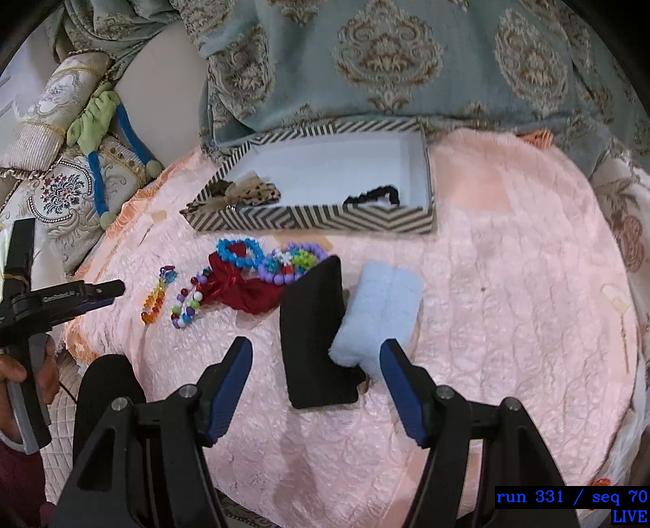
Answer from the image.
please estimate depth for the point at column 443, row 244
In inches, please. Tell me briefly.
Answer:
It's about 8.5 in away.
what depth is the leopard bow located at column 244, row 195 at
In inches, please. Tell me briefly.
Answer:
12.8 in.
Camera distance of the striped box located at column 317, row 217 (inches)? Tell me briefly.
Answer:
The depth is 10.1 in.
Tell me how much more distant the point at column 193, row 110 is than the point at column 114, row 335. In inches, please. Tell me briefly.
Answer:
About 10.6 in.
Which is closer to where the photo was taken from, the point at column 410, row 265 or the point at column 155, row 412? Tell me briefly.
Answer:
It looks like the point at column 155, row 412 is nearer.
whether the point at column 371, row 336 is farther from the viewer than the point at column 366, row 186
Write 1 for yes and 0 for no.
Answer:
0
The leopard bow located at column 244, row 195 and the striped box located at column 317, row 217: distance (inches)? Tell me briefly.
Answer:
Around 5.2 in, point to point.
